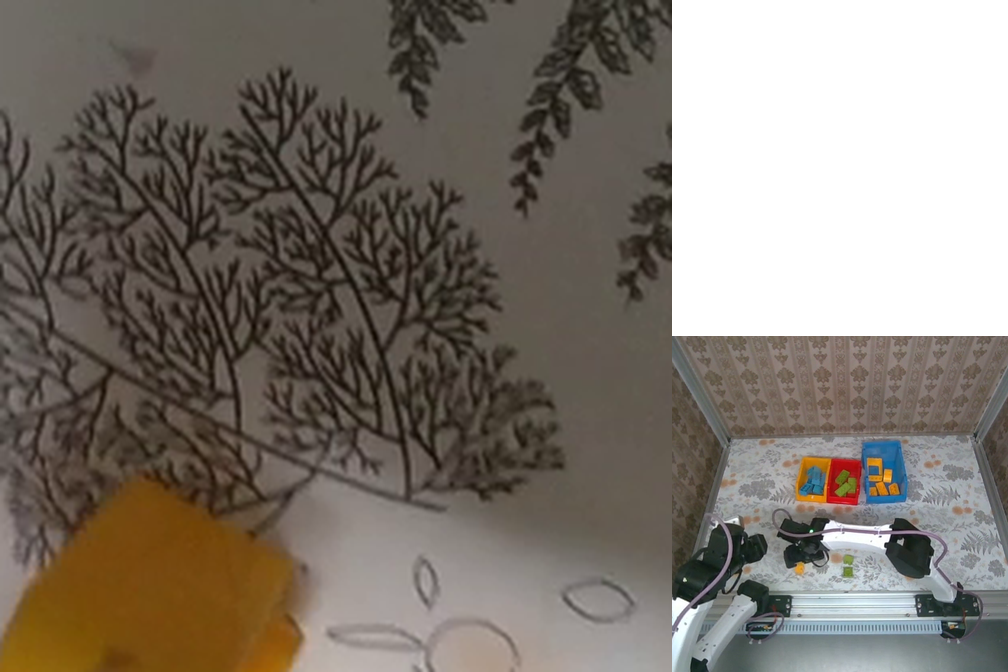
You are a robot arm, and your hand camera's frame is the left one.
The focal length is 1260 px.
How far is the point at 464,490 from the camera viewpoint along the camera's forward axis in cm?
12.7

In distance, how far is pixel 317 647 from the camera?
0.436ft

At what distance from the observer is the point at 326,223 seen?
123 mm

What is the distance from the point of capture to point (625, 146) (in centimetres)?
11.8

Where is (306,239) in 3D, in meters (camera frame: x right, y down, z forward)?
(-0.003, -0.009, 0.124)

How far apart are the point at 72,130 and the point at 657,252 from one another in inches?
2.22

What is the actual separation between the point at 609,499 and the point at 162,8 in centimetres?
6.3

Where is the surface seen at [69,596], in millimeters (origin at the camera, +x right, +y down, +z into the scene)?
(-23, 22, 105)

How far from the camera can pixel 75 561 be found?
4.32 inches

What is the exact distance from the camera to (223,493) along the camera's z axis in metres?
0.13

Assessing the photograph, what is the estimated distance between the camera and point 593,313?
0.12 metres

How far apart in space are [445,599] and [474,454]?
0.051 ft

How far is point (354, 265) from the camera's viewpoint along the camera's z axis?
0.407ft

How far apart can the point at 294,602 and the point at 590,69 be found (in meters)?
0.06

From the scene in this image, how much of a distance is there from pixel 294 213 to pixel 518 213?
0.068ft

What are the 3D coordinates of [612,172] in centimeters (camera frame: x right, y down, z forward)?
(2.4, -1.4, 11.9)

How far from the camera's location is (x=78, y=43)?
12.3cm
